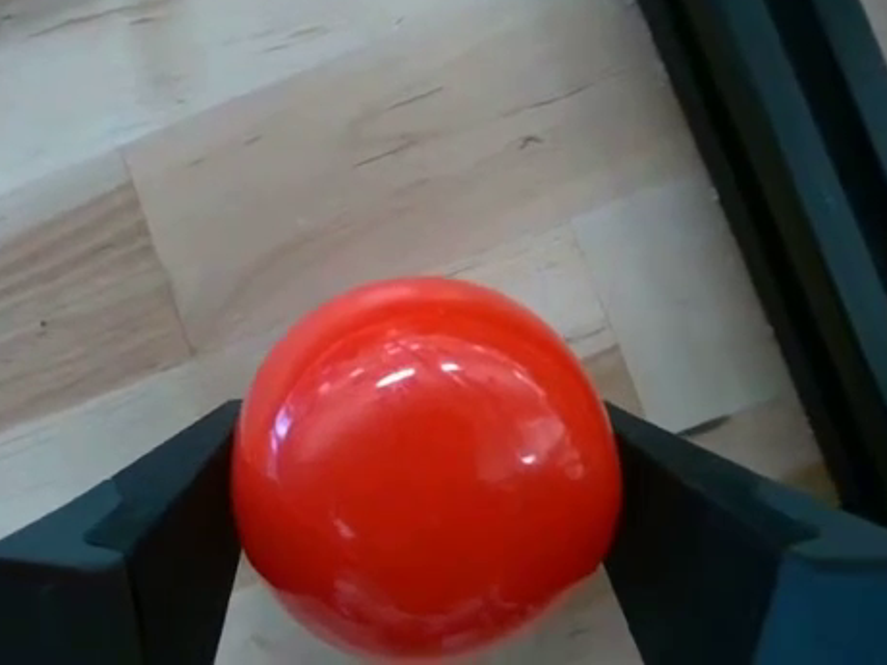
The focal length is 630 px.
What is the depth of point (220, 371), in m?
0.12
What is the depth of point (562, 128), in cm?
11.5
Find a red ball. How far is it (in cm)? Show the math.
Location: (429, 490)
Edge pixels: (255, 565), (581, 370)
Size in pixels = √((581 - 255)² + (565 - 370)²) = 380 px
True size ≈ 5.0 cm
Distance = focal length × true size / size in pixels = 630 × 5.0 / 380 = 8.3 cm
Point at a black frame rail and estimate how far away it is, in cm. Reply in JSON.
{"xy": [787, 95], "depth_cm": 9.8}
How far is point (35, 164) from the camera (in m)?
0.12
